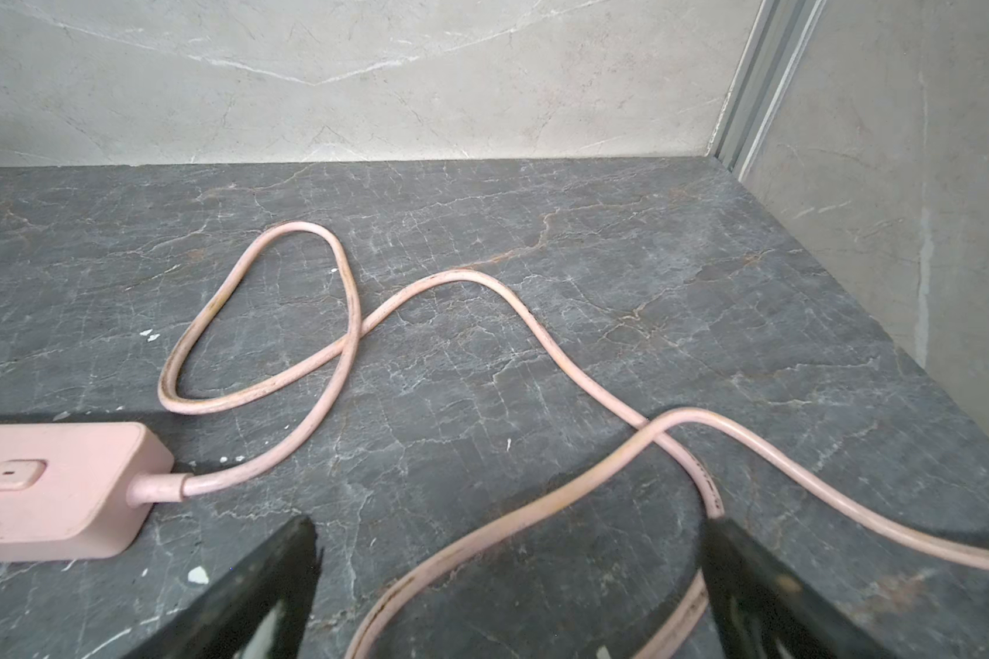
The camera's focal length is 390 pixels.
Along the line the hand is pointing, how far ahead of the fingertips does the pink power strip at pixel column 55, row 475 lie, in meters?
0.047

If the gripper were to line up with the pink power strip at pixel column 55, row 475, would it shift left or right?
left

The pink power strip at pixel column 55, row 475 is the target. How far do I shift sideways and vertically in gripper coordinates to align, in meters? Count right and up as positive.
(-0.182, -0.036)

